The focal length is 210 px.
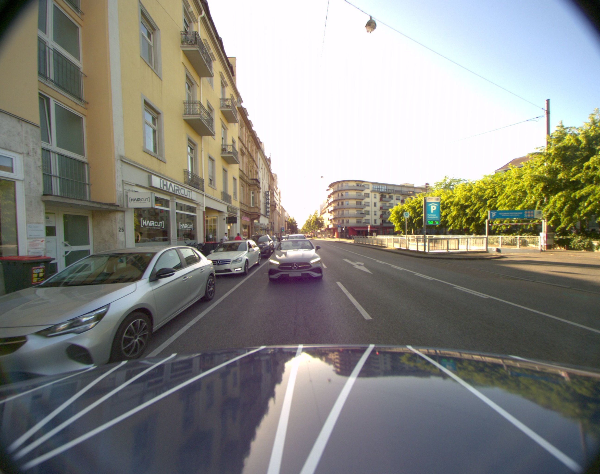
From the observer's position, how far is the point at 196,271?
15.6ft

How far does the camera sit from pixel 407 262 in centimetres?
1191

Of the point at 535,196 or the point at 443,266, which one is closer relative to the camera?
the point at 443,266

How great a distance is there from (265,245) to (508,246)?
18991mm

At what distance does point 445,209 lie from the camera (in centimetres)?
2839

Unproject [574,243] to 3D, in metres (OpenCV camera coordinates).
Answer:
(18.06, 0.26, 13.92)

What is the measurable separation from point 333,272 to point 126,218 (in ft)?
27.8

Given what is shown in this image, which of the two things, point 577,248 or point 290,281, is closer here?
point 290,281

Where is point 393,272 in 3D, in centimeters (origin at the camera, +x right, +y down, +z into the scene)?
(387, 138, 880)

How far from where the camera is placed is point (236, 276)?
794cm

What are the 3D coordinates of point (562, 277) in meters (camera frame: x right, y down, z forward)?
(9.25, 1.36, 7.47)

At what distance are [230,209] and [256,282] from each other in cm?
1422

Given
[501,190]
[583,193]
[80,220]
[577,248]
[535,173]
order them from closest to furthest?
[80,220] < [583,193] < [577,248] < [535,173] < [501,190]

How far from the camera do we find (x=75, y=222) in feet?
25.0

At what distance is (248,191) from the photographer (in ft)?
91.3

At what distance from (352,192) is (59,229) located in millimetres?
64987

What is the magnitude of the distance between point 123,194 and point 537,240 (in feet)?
89.9

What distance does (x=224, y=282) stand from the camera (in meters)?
8.00

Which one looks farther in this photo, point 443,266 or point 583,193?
point 583,193

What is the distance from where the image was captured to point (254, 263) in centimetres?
1009

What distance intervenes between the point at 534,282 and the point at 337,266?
6975 mm

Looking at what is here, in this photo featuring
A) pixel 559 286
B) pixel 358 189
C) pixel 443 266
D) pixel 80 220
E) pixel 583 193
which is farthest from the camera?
pixel 358 189

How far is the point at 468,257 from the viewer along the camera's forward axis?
493 inches
